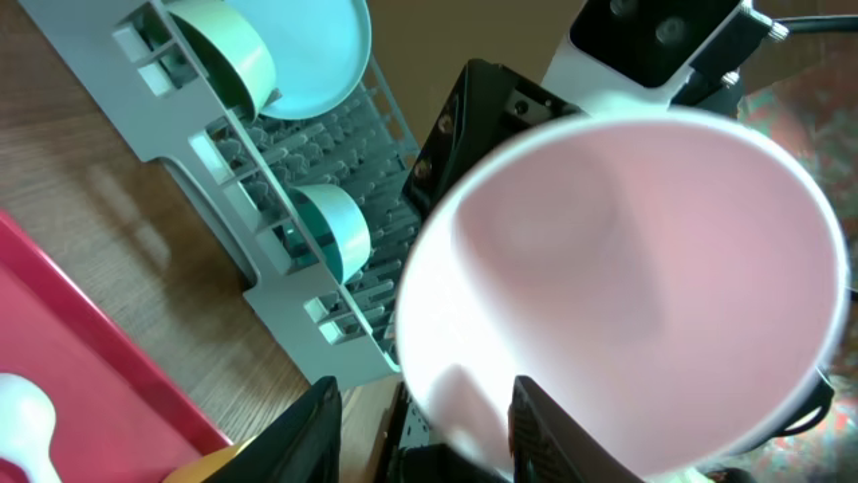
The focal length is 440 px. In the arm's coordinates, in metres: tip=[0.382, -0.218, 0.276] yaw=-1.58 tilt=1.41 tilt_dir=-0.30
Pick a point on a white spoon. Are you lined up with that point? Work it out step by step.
White spoon: pixel (28, 415)
Going straight down, the gripper lands: left of the picture
Offset right in the picture: about 0.025 m
Offset up in the picture: about 0.060 m
Picture right, in the arm's axes = (cos(yaw), sin(yaw)) = (cos(-1.58), sin(-1.58)) = (-0.009, -1.000)
Picture up, in the arm's axes = (-sin(yaw), cos(yaw)) = (1.000, -0.009)
Move = offset right * picture right + offset up * picture up = 0.025 * (-0.009, -1.000) + 0.060 * (1.000, -0.009) = (0.060, -0.026) m
Goal = tip + move = (0.382, -0.218) + (0.060, -0.026) = (0.442, -0.244) m
Length of the move = sqrt(0.060^2 + (-0.026)^2) = 0.065 m
Lined up (within 0.02 m)? 0.065 >= 0.02, so no
